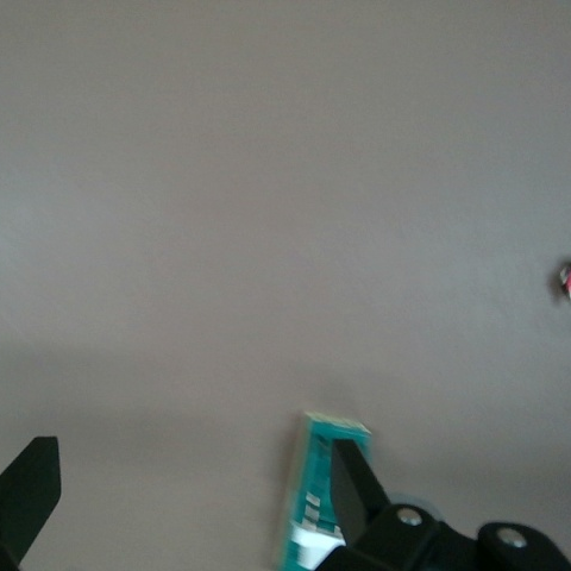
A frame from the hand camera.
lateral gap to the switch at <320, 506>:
right: 3.1 in
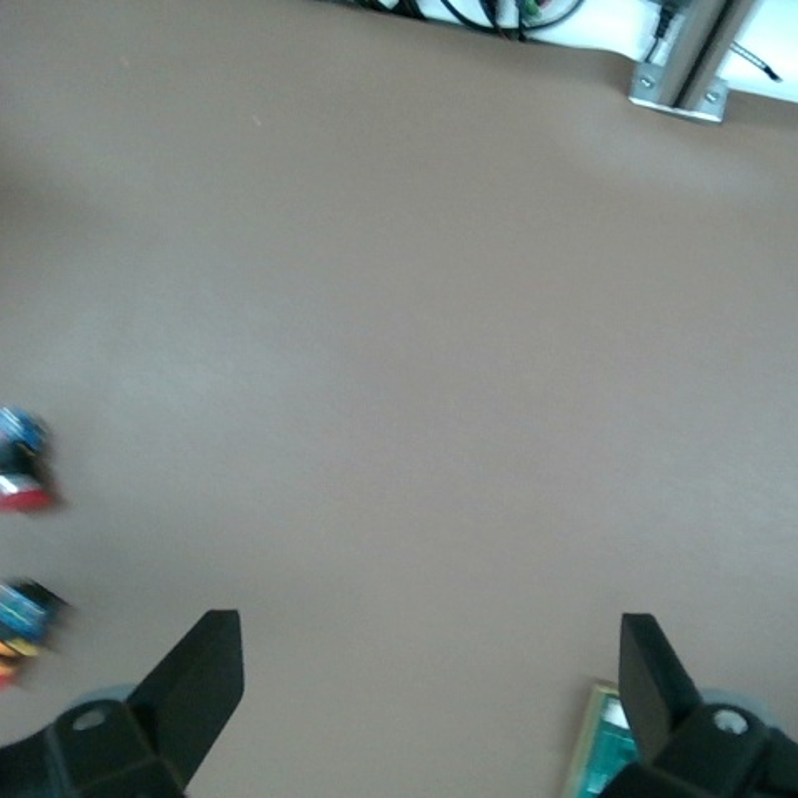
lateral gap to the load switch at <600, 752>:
right: 4.1 in
